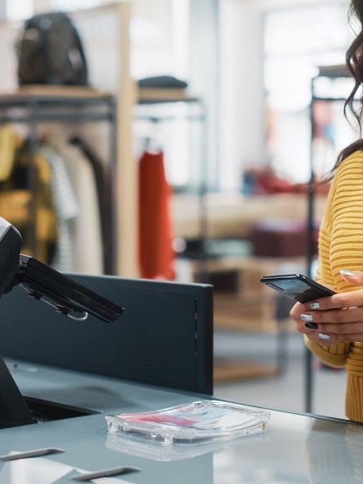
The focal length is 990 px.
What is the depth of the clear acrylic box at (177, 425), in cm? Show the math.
Edge pixels: (108, 431), (269, 413)
Physical span ≈ 23.0 cm
Span in pixels = √((269 − 108)² + (431 − 413)²) = 162 px
Depth = focal length × physical span ÷ span in pixels = 990 × 23.0 ÷ 162 = 140.6 cm
